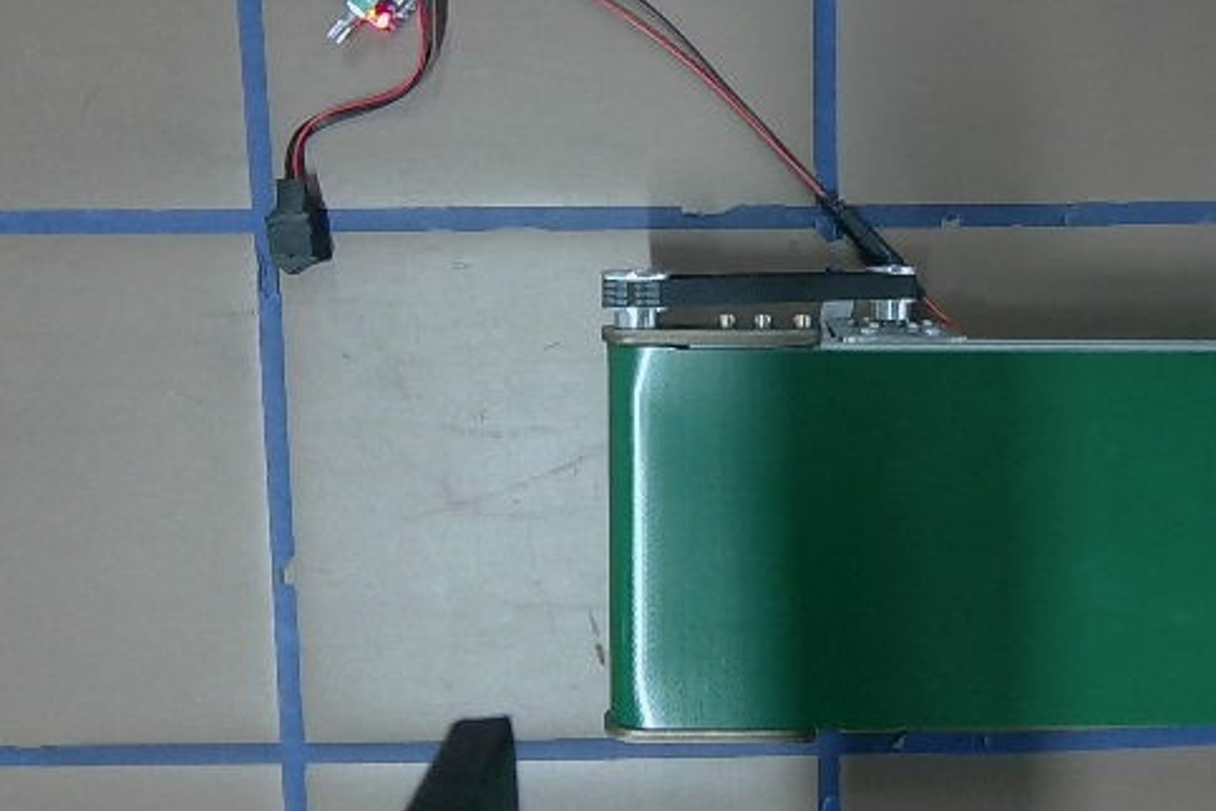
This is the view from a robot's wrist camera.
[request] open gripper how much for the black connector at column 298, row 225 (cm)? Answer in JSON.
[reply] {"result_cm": 2.4}
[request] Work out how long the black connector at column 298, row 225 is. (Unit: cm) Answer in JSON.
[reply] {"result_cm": 3.9}
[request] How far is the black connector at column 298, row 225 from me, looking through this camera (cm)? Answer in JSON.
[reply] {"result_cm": 48.0}
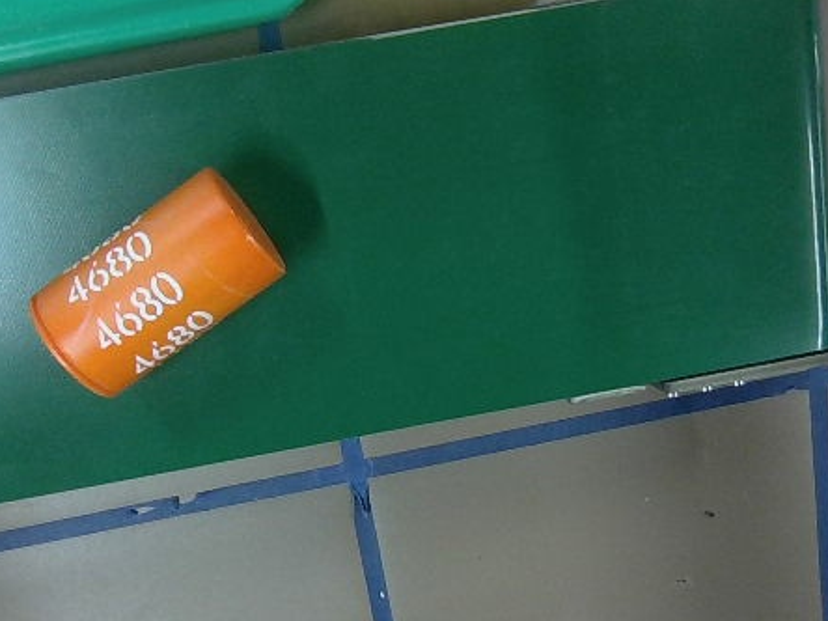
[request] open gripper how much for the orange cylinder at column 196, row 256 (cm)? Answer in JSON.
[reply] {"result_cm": 4.6}
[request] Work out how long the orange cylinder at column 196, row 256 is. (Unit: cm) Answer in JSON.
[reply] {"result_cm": 8.7}
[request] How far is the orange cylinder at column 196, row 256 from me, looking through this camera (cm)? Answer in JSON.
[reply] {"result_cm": 30.3}
